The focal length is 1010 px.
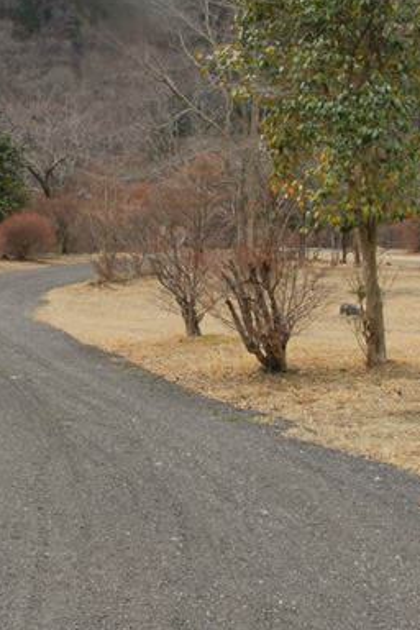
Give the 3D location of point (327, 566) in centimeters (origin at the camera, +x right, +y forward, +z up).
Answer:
(54, 494, -116)

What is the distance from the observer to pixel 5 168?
38.2m

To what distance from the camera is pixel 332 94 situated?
10328mm

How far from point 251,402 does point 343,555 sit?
4263 mm

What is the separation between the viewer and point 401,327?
17.0 m

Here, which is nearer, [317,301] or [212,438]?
[212,438]

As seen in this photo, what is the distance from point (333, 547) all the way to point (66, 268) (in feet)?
95.9

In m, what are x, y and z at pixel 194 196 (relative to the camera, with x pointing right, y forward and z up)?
(-0.29, 18.38, 2.19)

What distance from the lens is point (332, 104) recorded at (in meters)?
9.80

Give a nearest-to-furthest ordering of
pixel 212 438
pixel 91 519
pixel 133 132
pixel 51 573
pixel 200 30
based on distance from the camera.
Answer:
pixel 51 573 → pixel 91 519 → pixel 212 438 → pixel 200 30 → pixel 133 132

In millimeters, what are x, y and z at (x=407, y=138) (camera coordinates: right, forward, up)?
(1925, 9869, 1731)

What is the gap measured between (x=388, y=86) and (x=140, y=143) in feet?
102

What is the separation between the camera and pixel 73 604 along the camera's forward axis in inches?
171

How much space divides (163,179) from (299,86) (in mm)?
16313

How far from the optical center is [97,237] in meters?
25.2

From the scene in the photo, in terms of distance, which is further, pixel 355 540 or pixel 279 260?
pixel 279 260

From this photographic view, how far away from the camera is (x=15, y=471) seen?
656 centimetres

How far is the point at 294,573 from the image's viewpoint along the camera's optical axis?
4.83 m

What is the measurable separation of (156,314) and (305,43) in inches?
408

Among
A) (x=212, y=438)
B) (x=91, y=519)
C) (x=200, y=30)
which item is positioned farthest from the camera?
(x=200, y=30)

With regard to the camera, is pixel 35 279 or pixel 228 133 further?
pixel 35 279

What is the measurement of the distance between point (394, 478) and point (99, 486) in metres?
1.90

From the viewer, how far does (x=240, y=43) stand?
1089cm
